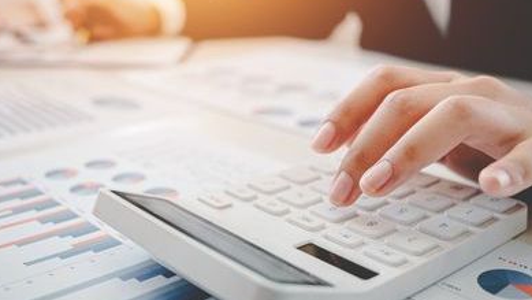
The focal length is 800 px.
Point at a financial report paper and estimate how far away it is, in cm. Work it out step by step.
Pixel: (267, 85)
Opposite edges: (133, 80), (376, 63)
Size in the image = sqrt((376 - 133)^2 + (80 - 63)^2) = 244 px
Actual size ≈ 17.9 cm
Distance = focal length * actual size / size in the image = 800 * 17.9 / 244 = 58.7 cm
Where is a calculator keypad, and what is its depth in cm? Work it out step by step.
Pixel: (369, 218)
Opposite edges: (197, 196), (514, 210)
Size in the image = sqrt((514 - 197)^2 + (210 - 196)^2) = 317 px
Actual size ≈ 12.4 cm
Distance = focal length * actual size / size in the image = 800 * 12.4 / 317 = 31.3 cm
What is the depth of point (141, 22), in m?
0.803
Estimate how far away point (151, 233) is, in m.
0.278
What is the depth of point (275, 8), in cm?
84.7
